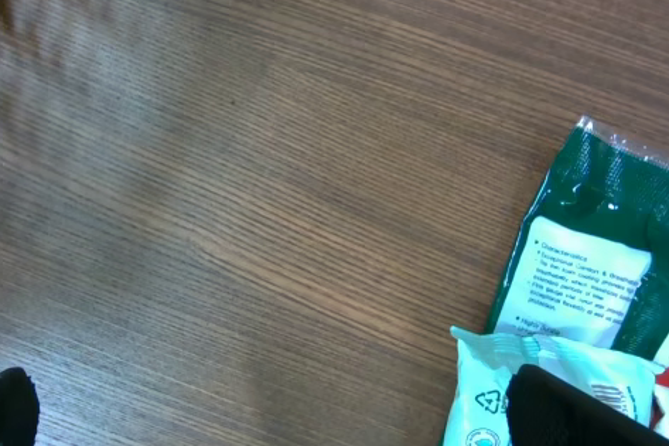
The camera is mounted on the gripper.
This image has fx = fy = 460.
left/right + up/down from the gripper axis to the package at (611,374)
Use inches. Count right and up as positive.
(5.4, -2.4)
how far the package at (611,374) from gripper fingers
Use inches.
6.5
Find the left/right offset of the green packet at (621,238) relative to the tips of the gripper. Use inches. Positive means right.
6.0
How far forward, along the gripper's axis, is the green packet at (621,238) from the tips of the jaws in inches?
4.3
